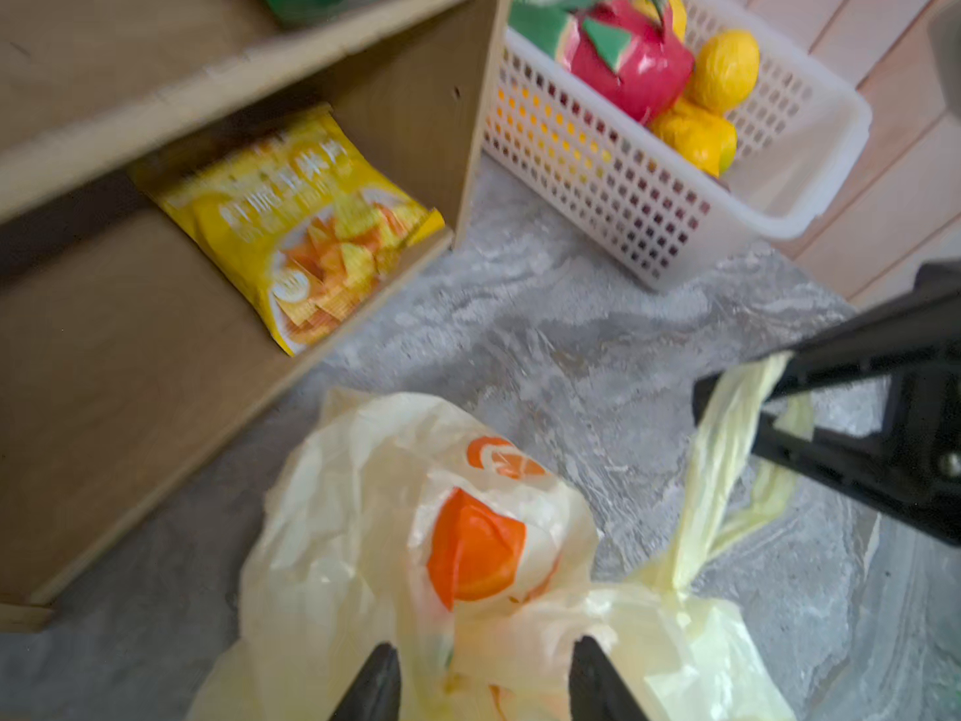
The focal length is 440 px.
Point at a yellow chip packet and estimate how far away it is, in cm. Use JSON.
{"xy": [295, 216], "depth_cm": 27.1}
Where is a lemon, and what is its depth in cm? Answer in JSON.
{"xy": [727, 64], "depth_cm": 37.2}
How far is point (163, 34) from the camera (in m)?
0.122
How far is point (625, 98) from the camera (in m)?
0.360
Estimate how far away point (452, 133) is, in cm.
27.0
